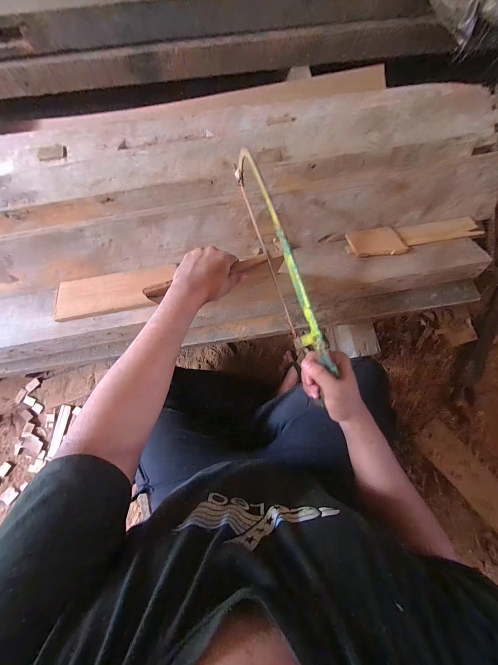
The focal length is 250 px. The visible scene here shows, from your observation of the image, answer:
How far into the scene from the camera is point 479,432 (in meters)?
0.805

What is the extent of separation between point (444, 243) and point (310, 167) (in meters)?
0.358

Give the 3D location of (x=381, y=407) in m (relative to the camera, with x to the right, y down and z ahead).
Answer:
(0.443, 0.251, 0.848)

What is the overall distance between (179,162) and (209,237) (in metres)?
0.222

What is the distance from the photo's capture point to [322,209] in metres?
0.567

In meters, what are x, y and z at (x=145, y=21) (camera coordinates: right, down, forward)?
(-0.276, -0.829, 0.679)

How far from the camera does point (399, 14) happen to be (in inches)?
27.78

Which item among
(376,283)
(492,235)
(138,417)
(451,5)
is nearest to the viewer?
(138,417)

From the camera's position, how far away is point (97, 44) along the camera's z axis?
2.304ft

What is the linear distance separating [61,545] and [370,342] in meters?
0.624

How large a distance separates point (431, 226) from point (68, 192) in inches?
34.20

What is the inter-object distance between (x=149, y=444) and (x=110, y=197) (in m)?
0.538

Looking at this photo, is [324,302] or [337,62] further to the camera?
[337,62]

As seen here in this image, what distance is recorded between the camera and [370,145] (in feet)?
2.002

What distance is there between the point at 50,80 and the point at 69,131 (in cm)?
24.1

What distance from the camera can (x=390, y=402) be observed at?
0.834m

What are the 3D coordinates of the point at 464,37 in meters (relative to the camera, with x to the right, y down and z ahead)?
(0.639, -0.874, 0.753)

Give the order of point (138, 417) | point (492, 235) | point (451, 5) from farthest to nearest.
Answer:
point (492, 235), point (451, 5), point (138, 417)

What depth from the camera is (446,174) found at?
569 mm

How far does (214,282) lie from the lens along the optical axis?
400mm

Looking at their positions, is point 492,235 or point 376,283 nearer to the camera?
point 376,283

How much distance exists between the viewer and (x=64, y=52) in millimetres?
702

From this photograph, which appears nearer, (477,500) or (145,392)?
(145,392)
